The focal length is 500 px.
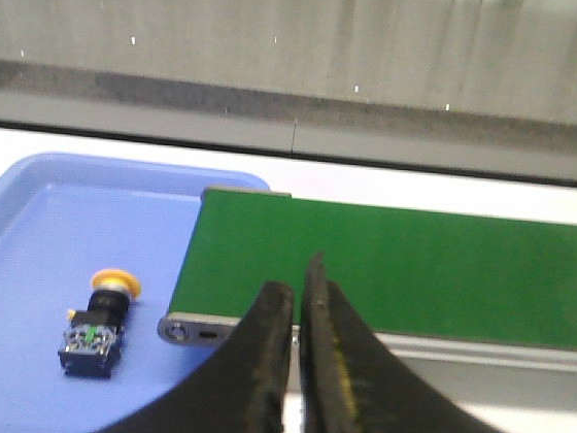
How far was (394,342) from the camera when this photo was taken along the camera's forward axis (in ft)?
1.121

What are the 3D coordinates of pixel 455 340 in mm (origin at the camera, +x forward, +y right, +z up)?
(342, 113, -83)

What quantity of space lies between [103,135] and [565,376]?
21.67 inches

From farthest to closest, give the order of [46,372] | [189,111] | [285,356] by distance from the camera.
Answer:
[189,111] > [46,372] > [285,356]

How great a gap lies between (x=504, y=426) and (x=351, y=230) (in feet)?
0.596

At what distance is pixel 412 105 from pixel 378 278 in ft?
0.938

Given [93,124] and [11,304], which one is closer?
[11,304]

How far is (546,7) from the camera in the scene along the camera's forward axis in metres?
1.006

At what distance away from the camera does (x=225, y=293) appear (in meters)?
0.357

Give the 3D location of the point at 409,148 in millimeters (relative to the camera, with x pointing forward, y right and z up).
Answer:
(617, 149, 83)

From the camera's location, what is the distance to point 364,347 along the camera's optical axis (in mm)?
86

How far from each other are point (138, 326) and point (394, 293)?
0.201 m

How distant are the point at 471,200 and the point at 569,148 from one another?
0.137 metres

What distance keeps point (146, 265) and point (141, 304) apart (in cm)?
4.6

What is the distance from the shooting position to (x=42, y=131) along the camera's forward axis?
0.630 m

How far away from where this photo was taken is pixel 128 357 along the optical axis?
0.384 meters

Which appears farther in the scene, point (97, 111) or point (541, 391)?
point (97, 111)

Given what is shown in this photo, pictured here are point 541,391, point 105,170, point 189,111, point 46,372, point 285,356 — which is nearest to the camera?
point 285,356

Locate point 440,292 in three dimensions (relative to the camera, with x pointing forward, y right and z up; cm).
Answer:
(37.5, 11.3, -5.6)

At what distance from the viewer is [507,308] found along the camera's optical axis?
0.367 metres

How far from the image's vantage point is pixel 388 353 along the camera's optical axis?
8.4 centimetres

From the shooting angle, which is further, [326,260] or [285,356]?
[326,260]

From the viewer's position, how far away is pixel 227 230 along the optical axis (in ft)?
1.355
